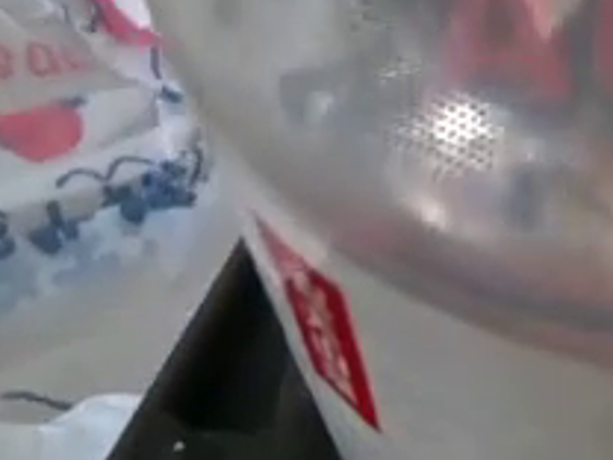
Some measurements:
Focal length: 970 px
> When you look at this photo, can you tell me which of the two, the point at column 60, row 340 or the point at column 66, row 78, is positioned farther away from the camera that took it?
the point at column 66, row 78
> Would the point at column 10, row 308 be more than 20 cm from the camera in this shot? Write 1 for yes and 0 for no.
1
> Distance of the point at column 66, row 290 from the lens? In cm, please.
about 27.9 cm
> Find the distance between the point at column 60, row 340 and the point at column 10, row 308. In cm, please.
about 1.5 cm
